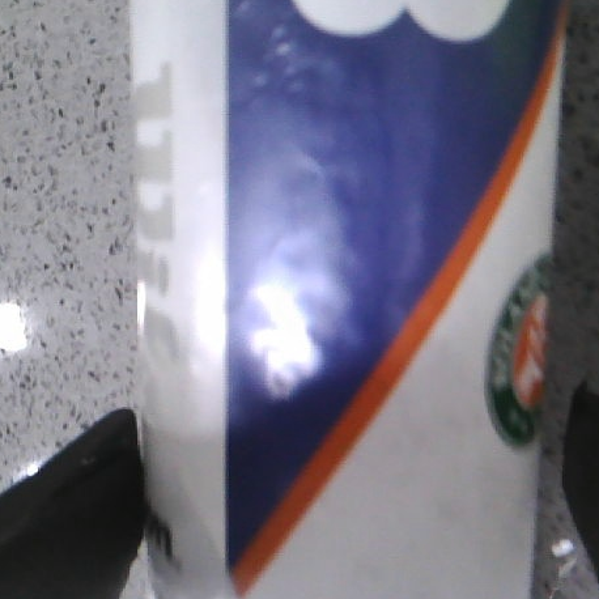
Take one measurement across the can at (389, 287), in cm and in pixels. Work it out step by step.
Physical size ~ 5.5 cm
Edges: (137, 287), (544, 287)
Size in pixels = 544 - 137 = 407 px
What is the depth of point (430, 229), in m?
0.08
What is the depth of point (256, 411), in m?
0.08
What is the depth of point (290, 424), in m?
0.08
